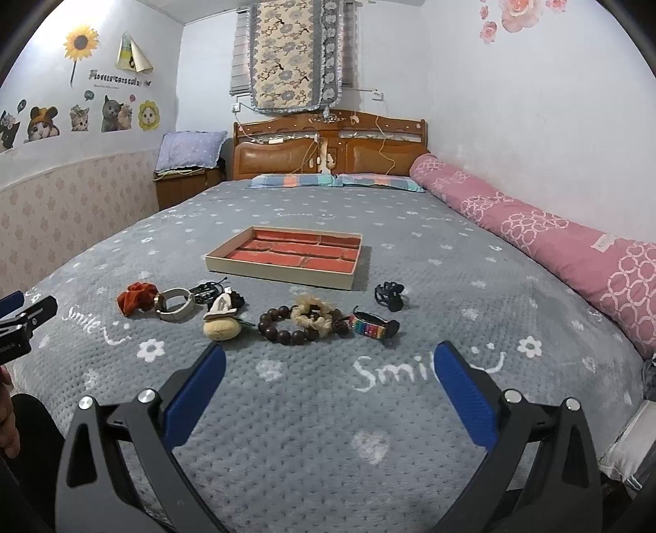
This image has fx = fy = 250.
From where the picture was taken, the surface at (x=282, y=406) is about 23.7 centimeters away.
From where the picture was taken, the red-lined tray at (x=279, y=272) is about 48.9 centimeters away.
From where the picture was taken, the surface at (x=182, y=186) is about 187.7 centimeters away.
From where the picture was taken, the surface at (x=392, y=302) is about 40.9 centimeters away.
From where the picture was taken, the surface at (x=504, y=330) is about 33.3 centimeters away.
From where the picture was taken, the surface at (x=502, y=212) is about 80.9 centimeters away.
